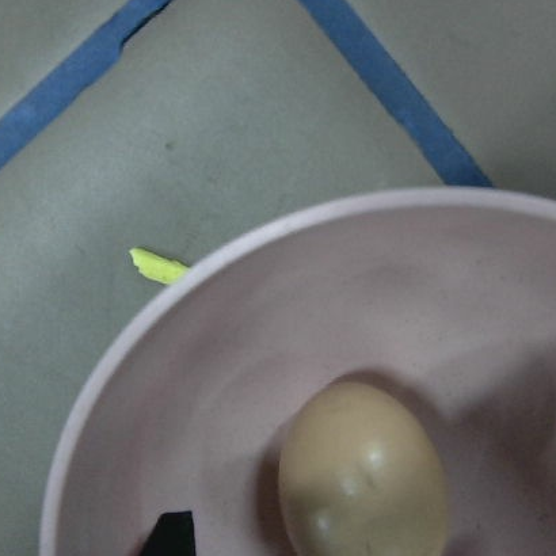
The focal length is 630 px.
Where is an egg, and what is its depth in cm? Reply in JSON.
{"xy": [364, 509], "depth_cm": 15.1}
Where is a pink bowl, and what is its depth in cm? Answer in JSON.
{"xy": [506, 341], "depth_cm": 17.0}
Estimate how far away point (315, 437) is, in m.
0.16
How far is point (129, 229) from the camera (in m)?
0.18
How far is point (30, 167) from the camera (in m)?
0.18
